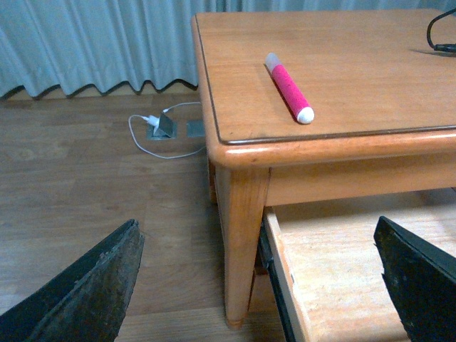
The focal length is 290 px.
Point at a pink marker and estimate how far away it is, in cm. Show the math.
Position in the image: (288, 87)
Opposite edges: (280, 93), (296, 84)
Size in pixels = √((296 - 280)² + (93 - 84)²) = 18 px
Real size ≈ 1.9 cm
Depth = focal length · real size / size in pixels = 290 · 1.9 / 18 = 30.6 cm
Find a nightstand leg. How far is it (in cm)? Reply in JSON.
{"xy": [242, 243], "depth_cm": 34.6}
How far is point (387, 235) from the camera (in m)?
0.093
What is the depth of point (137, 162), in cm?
100.4
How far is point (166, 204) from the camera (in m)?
0.868
